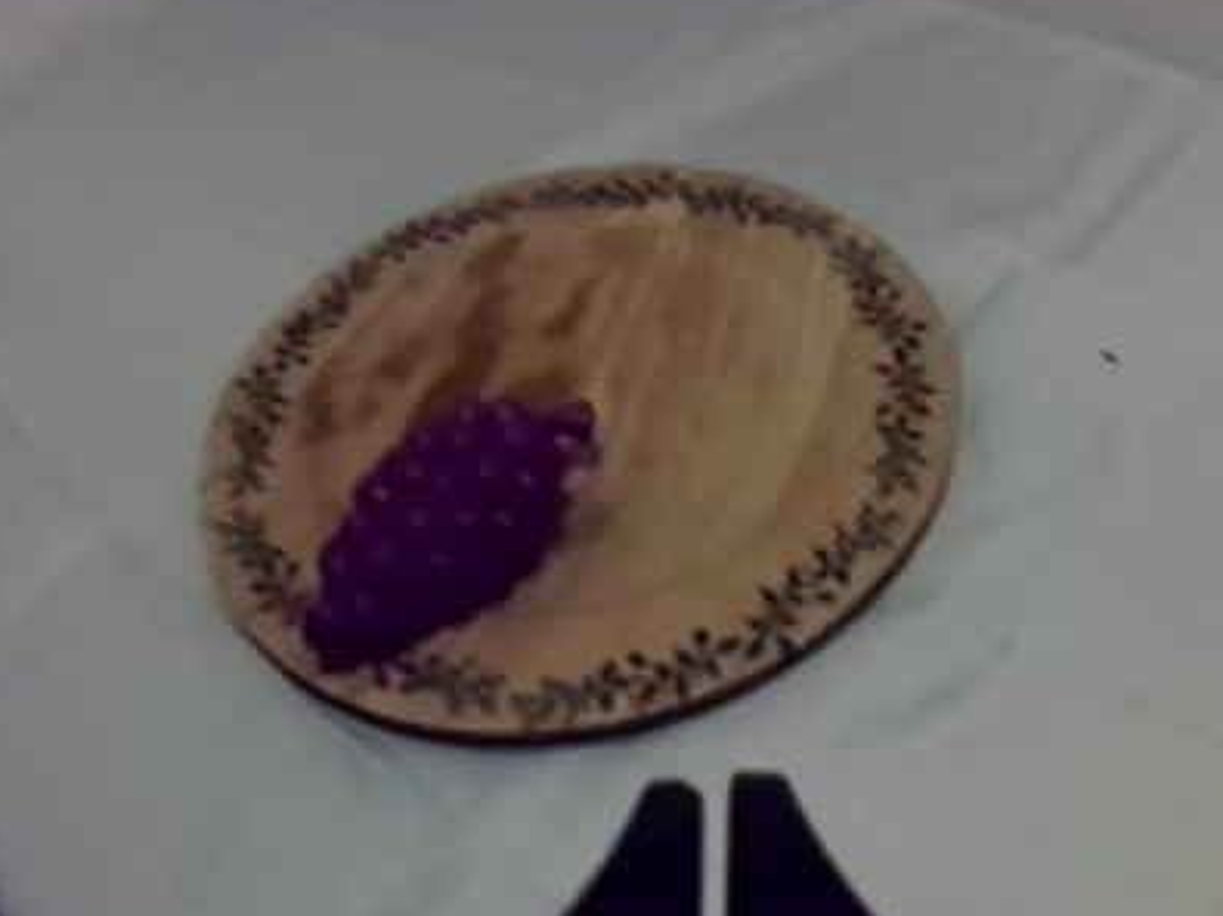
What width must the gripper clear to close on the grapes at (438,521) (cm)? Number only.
6.3
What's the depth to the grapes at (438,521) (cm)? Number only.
38.3
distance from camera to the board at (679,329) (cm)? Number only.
49.6
